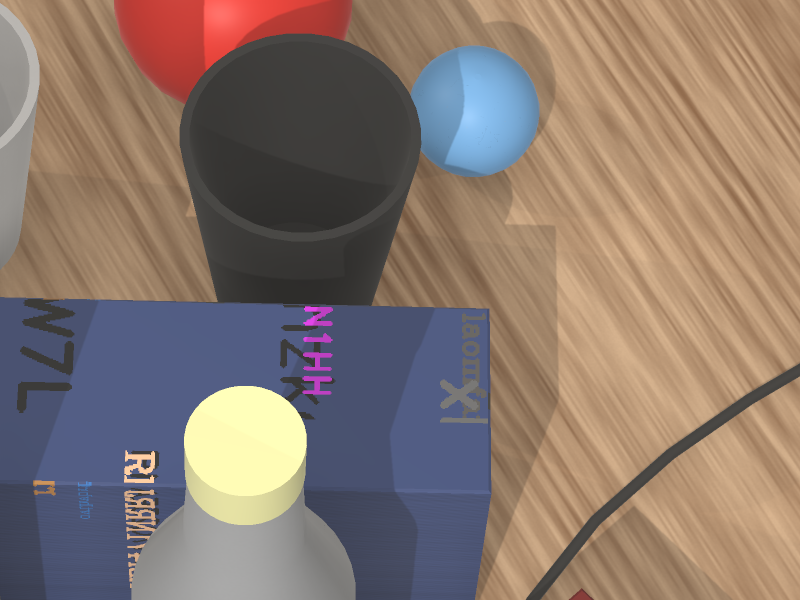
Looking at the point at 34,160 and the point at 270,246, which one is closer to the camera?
the point at 270,246

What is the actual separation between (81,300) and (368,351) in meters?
0.085

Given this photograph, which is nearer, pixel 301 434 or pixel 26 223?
pixel 301 434

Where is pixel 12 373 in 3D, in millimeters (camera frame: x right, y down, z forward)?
(-112, 21, 1035)

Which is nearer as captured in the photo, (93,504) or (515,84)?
(93,504)

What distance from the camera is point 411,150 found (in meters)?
1.070

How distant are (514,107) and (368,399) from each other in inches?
5.99

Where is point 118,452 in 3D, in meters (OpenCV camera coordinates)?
(-0.081, 0.044, 1.024)

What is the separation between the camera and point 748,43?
3.965ft

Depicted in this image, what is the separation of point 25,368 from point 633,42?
27.5cm

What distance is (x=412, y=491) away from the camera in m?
1.023

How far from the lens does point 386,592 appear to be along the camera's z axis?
1087 mm

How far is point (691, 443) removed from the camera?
1133mm

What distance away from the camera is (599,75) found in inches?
47.24

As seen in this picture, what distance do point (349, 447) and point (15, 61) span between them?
0.564 feet

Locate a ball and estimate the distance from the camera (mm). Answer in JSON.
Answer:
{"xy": [475, 111], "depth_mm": 1145}

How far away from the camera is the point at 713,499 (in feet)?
3.701

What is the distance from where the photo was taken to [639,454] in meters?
1.134
